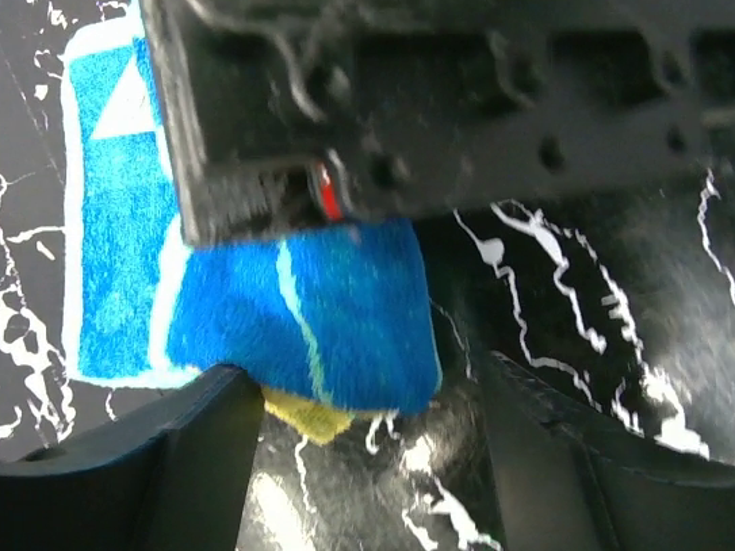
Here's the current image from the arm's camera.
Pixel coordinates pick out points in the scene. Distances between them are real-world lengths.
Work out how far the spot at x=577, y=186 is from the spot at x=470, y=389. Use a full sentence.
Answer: As the crow flies, the spot at x=577, y=186 to the spot at x=470, y=389 is 3.7 inches.
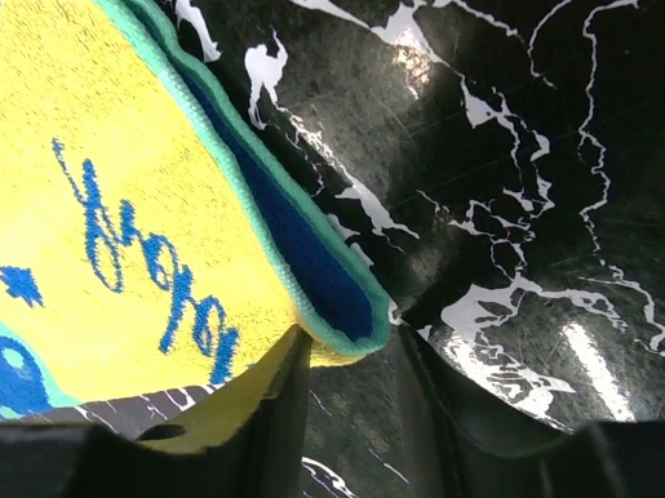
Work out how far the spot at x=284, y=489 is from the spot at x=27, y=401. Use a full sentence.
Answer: As the crow flies, the spot at x=284, y=489 to the spot at x=27, y=401 is 12.6 inches.
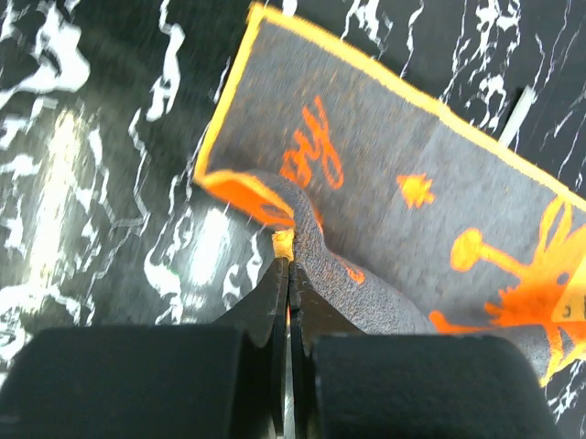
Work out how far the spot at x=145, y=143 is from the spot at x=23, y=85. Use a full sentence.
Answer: As the crow flies, the spot at x=145, y=143 to the spot at x=23, y=85 is 2.5 inches.
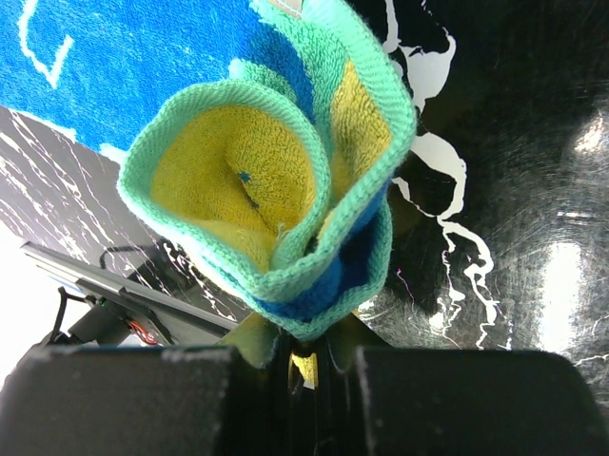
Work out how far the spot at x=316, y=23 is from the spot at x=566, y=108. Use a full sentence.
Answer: As the crow flies, the spot at x=316, y=23 to the spot at x=566, y=108 is 2.9 inches.
